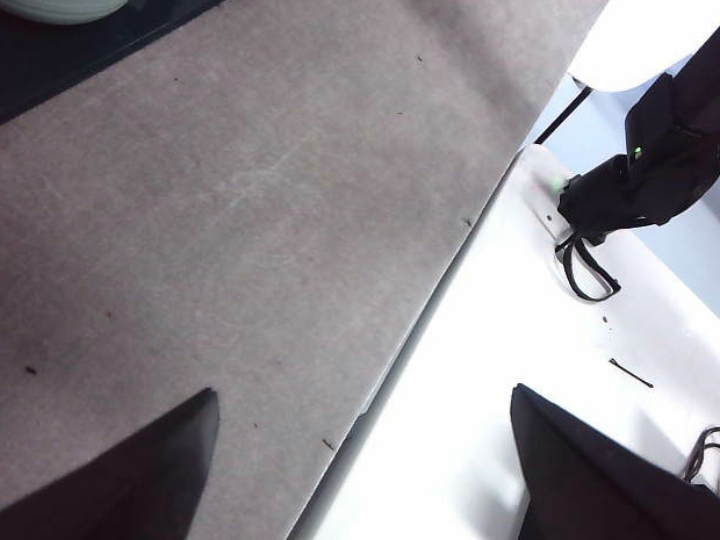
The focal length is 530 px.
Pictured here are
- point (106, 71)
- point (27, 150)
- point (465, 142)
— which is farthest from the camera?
point (465, 142)

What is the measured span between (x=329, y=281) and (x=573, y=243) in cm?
25.6

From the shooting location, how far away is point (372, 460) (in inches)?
12.61

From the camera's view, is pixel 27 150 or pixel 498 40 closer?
pixel 27 150

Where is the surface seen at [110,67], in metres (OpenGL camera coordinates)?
(-0.151, 0.123, -0.325)

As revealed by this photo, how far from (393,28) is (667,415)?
0.431m

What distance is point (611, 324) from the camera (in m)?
0.485

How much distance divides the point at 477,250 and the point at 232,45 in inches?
9.49

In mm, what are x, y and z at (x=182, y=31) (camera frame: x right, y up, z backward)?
(-119, 161, -361)

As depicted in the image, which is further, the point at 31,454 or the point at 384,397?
the point at 384,397

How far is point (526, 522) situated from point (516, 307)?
6.26 inches

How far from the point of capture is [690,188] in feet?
1.287

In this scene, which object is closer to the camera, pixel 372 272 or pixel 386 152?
pixel 372 272

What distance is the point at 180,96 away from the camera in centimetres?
34.2

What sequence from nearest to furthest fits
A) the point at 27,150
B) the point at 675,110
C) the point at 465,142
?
1. the point at 27,150
2. the point at 675,110
3. the point at 465,142

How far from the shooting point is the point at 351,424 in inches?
12.69

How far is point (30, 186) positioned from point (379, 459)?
0.810 ft

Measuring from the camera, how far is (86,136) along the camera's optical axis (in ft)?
0.992

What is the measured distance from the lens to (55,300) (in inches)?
10.47

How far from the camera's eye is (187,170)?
12.86 inches

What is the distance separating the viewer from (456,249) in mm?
422

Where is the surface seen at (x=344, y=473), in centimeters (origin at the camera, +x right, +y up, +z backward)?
(-0.9, -11.9, -30.9)

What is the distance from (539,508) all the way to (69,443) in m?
0.226
